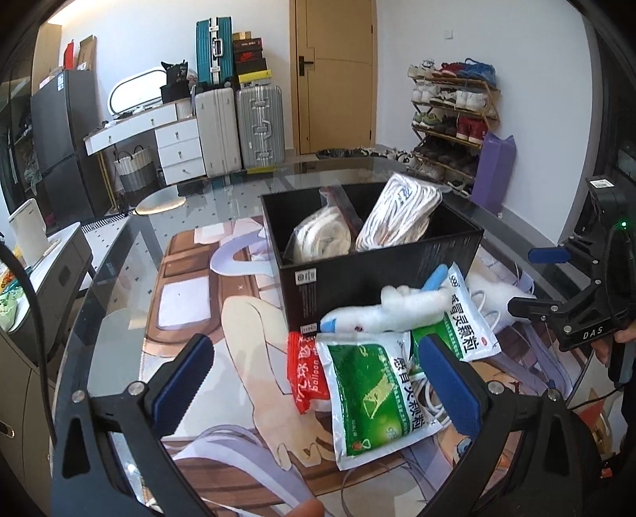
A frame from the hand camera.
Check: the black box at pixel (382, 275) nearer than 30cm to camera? yes
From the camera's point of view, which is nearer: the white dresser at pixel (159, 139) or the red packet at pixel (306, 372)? The nearer one is the red packet.
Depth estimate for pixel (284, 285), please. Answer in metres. About 0.146m.
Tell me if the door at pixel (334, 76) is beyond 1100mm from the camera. yes
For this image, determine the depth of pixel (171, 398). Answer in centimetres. Somewhere near 6.4cm.
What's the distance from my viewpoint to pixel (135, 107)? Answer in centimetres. The camera is 129.2cm from pixel (135, 107).
